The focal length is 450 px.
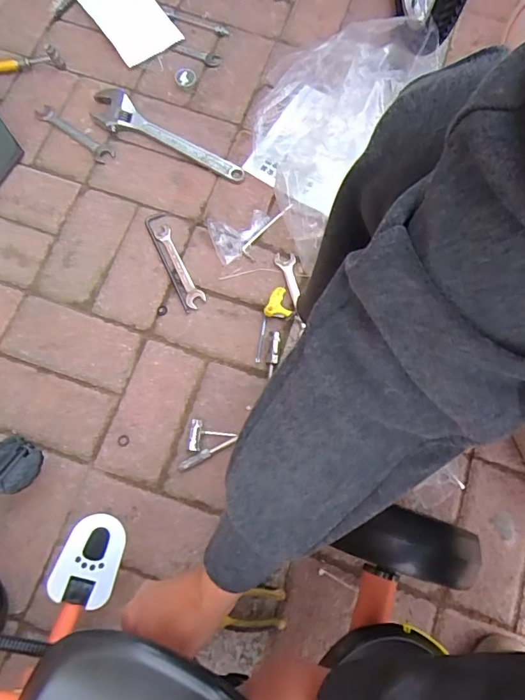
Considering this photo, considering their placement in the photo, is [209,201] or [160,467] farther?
[209,201]

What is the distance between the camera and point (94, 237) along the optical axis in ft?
2.283

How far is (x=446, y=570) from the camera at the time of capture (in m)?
0.443

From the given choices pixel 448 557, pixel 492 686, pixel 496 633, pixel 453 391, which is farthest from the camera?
pixel 496 633

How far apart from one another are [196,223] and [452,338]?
23.06 inches

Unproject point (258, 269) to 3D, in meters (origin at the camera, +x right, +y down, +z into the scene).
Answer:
(-0.006, -0.126, 0.701)

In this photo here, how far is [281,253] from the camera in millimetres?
705

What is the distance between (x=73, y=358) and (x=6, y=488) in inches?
7.65

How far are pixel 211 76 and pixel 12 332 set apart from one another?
1.711 ft

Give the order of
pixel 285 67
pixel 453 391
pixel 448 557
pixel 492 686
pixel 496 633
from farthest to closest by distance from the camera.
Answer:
pixel 285 67
pixel 496 633
pixel 448 557
pixel 492 686
pixel 453 391

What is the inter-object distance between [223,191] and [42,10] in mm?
517

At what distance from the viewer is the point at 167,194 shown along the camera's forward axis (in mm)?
720

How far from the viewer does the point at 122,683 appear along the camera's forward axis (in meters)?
0.273

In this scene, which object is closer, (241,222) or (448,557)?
(448,557)

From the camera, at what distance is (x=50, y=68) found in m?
0.732

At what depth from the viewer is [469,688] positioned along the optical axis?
0.834 ft

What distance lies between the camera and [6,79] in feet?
2.299

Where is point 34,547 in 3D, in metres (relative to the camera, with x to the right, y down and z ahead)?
(-0.294, 0.255, 0.582)

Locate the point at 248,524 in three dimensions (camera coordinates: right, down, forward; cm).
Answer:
(-1.0, 11.9, 30.9)

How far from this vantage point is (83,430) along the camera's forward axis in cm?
62.3

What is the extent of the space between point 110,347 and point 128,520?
0.239 meters

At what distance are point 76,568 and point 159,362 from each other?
29.0 centimetres

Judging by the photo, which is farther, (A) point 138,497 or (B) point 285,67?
(B) point 285,67
